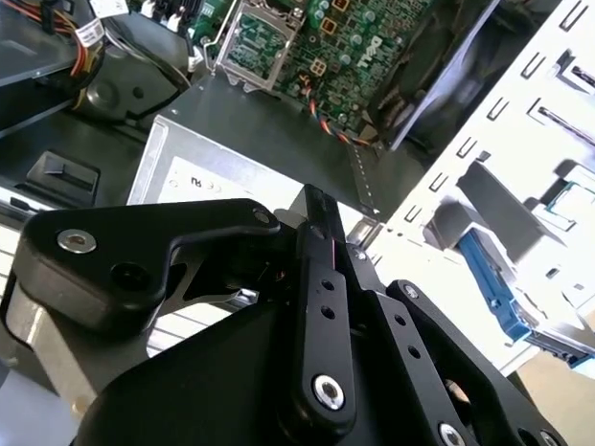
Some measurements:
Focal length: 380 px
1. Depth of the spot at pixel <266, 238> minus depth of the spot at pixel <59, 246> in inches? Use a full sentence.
The depth of the spot at pixel <266, 238> exceeds that of the spot at pixel <59, 246> by 1.6 in.
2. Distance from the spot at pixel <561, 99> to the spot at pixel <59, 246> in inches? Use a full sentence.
The estimated distance from the spot at pixel <561, 99> to the spot at pixel <59, 246> is 15.9 in.
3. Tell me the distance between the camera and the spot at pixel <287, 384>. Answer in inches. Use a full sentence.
The depth at the spot at pixel <287, 384> is 2.4 in.
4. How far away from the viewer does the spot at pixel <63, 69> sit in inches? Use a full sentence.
The distance between the camera and the spot at pixel <63, 69> comes out to 11.0 in.
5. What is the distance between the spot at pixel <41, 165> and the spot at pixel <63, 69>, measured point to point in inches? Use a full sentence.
The distance from the spot at pixel <41, 165> to the spot at pixel <63, 69> is 4.1 in.
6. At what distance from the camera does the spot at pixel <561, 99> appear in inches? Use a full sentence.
The spot at pixel <561, 99> has a depth from the camera of 13.1 in.
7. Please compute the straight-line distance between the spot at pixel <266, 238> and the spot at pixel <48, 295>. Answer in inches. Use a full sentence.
The real-world distance between the spot at pixel <266, 238> and the spot at pixel <48, 295> is approximately 2.2 in.
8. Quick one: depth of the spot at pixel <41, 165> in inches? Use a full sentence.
The spot at pixel <41, 165> lies at roughly 8.6 in from the camera.
